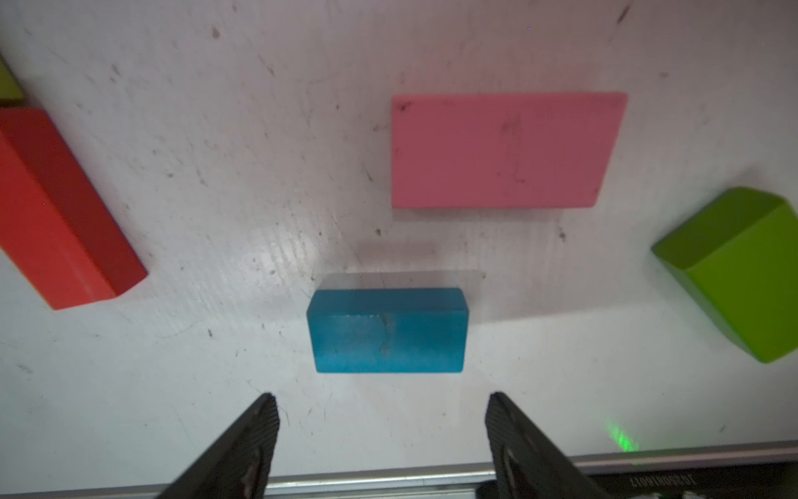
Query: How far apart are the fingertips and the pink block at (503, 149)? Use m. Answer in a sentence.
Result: From the fingertips, the distance to the pink block at (503, 149) comes to 0.084 m.
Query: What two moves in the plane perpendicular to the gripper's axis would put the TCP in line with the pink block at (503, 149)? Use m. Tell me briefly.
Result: You'd move 0.031 m to the right and 0.076 m up.
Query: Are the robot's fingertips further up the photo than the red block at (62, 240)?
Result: No.
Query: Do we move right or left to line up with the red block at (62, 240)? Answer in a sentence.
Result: To reach the red block at (62, 240), the hand has to go left.
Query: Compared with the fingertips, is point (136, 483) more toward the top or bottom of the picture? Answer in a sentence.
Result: Point (136, 483) is closer to the bottom edge than the fingertips.
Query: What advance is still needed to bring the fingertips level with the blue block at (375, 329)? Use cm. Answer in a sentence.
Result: Moving straight along its axis, the tool tip reaches the level of the blue block at (375, 329) after 1.9 cm.
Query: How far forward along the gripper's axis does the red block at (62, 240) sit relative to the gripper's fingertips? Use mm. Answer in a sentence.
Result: The fingertips would draw level with the red block at (62, 240) after a forward move of 22 mm.
